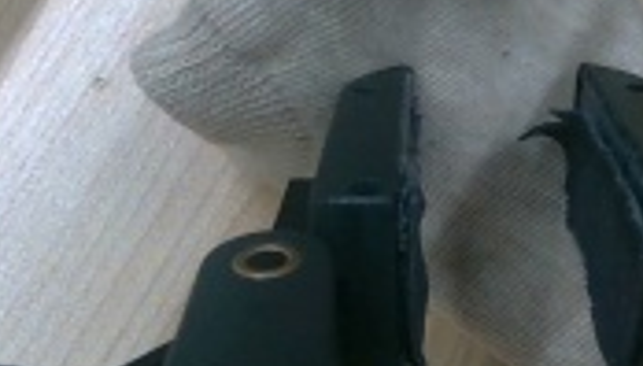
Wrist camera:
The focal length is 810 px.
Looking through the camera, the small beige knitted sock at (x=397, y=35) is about 9 centimetres away.
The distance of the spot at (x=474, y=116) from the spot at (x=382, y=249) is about 3 centimetres.
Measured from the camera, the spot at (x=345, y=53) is 9 centimetres away.
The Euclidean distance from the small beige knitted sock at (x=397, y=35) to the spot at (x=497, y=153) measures 2 centimetres.
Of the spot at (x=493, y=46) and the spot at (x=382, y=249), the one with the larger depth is the spot at (x=493, y=46).
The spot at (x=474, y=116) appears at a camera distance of 9 centimetres.
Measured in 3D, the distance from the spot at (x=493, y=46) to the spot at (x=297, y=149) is 3 centimetres.
